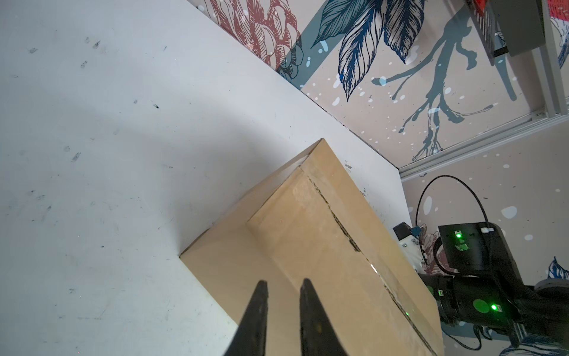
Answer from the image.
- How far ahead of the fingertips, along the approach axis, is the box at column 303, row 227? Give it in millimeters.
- Around 54 mm.
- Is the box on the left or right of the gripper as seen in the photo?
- Right.
